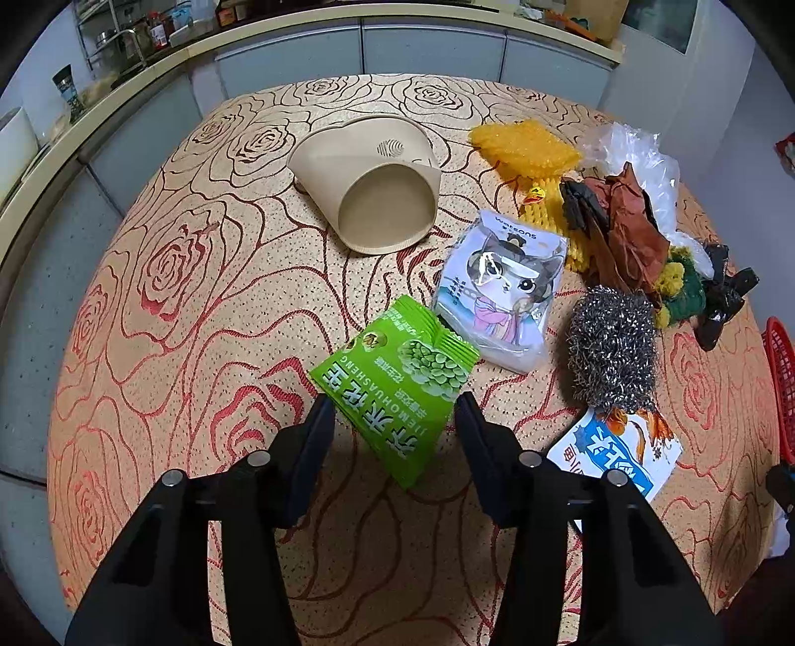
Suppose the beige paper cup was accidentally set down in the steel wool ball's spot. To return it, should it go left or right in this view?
left
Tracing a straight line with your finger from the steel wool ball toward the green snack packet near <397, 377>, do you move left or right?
left
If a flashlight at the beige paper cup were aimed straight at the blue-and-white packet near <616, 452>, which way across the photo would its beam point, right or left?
right
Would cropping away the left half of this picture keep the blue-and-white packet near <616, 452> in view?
yes
